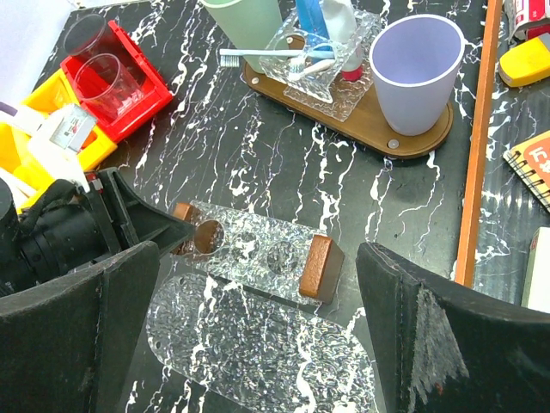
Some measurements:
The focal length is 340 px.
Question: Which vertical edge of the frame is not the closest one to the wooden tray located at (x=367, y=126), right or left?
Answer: left

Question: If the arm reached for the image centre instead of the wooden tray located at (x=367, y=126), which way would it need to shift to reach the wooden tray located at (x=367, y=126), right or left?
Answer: right

